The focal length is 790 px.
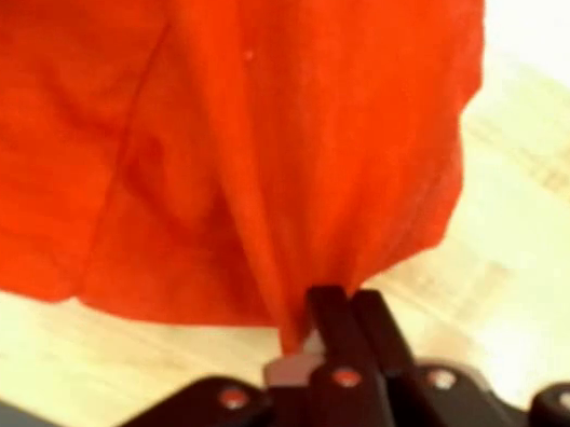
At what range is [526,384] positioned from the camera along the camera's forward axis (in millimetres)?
274

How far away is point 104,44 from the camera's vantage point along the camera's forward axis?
21.4cm

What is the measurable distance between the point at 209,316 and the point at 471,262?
0.083 metres

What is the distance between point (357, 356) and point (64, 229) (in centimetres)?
12.5

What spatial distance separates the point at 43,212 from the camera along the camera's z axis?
9.03 inches

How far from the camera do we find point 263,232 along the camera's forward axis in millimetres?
167

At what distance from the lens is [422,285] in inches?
10.06

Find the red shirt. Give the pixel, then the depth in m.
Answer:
(36, 142), 0.222 m

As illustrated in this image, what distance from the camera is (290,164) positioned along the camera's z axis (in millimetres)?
164

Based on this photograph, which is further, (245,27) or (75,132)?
(75,132)

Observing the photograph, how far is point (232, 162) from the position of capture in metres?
0.166

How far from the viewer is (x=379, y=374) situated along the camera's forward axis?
0.129 metres

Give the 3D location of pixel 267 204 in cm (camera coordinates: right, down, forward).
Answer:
(-0.4, -0.2, 16.8)

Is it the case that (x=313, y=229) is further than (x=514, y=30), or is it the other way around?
(x=514, y=30)

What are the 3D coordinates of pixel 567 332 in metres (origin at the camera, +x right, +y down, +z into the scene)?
(0.092, 0.039, 0.267)

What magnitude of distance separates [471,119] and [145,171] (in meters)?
0.095

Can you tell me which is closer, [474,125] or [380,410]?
[380,410]

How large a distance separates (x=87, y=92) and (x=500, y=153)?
120 millimetres
